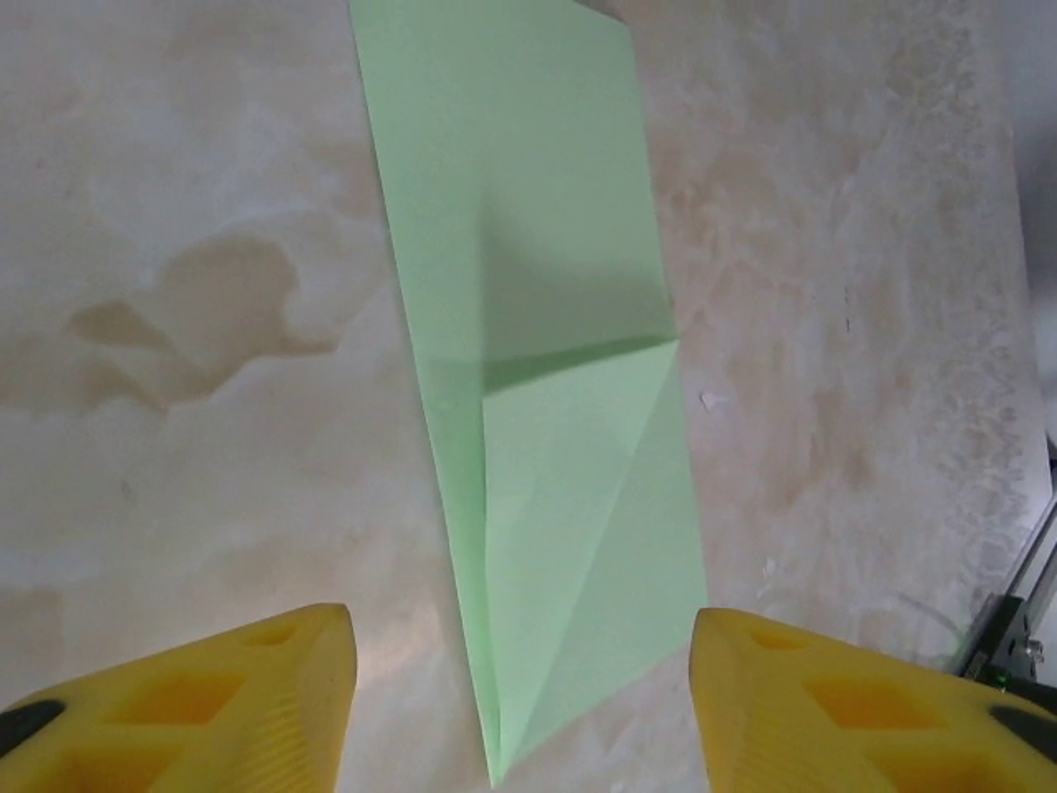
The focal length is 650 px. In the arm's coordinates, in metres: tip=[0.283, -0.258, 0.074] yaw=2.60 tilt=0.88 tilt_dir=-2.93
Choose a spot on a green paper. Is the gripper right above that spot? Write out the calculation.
Green paper: pixel (504, 108)
Where the gripper would land: (343, 584)
Gap right in the picture ≈ 0.038 m
Gap up in the picture ≈ 0.117 m
Picture right, in the arm's axes = (cos(yaw), sin(yaw)) = (cos(2.60), sin(2.60)) = (-0.857, 0.516)
Picture up, in the arm's axes = (-sin(yaw), cos(yaw)) = (-0.516, -0.857)
Move = gap right · picture right + gap up · picture up = 0.038 · (-0.857, 0.516) + 0.117 · (-0.516, -0.857) = (-0.093, -0.081) m
New position = tip + move = (0.283, -0.258) + (-0.093, -0.081) = (0.190, -0.339) m
Distance to move = √((-0.093)² + (-0.081)²) = 0.123 m
Lined up (within 0.02 m)? 0.123 ≥ 0.02, so no
